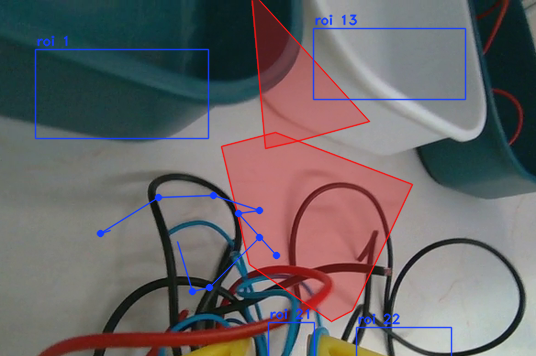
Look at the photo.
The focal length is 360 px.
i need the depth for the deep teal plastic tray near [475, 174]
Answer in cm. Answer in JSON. {"value_cm": 27.3}
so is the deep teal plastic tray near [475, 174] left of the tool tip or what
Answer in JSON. {"value": false}
